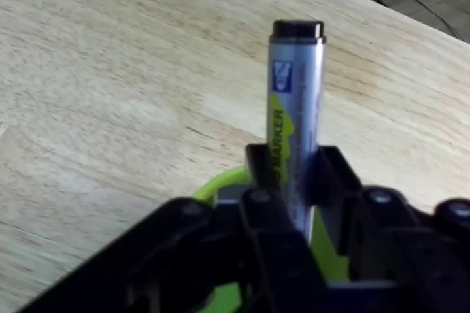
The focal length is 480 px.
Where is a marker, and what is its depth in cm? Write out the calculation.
Position in the image: (298, 40)
Edges: (267, 127), (317, 130)
Apparent size = sqrt((317 - 267)**2 + (130 - 127)**2) = 50 px
Physical size ~ 1.7 cm
Depth = focal length * physical size / apparent size = 480 * 1.7 / 50 = 16.3 cm
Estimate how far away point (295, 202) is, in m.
0.17
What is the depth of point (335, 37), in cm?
34.7
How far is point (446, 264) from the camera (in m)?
0.09
